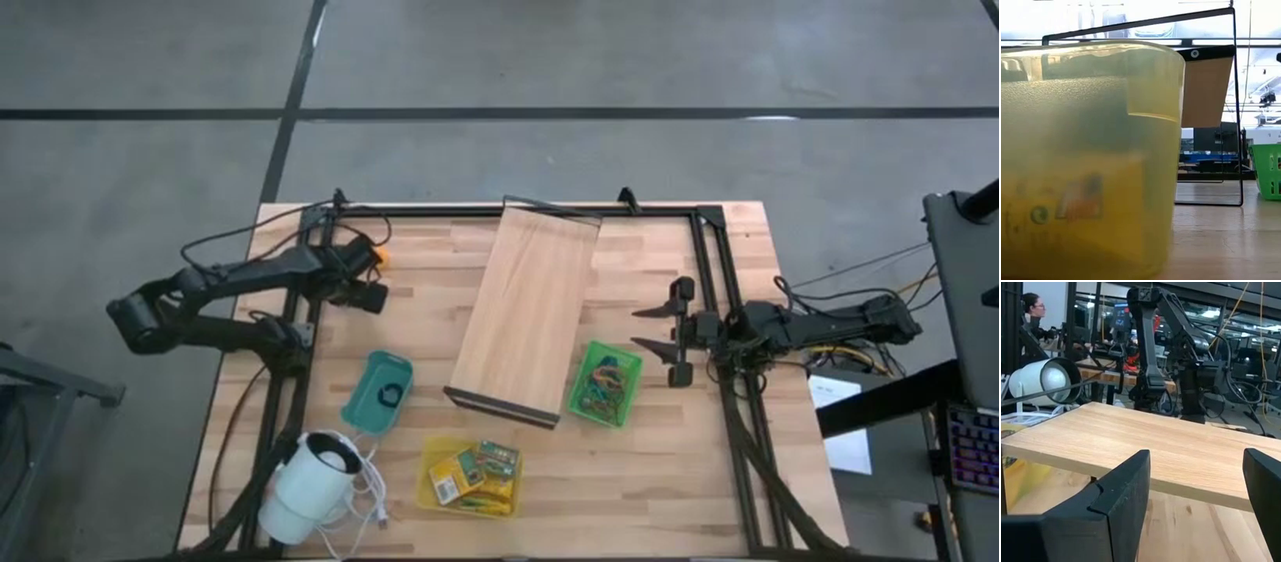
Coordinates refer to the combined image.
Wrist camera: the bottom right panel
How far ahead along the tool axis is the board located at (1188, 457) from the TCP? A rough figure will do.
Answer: About 15 cm.
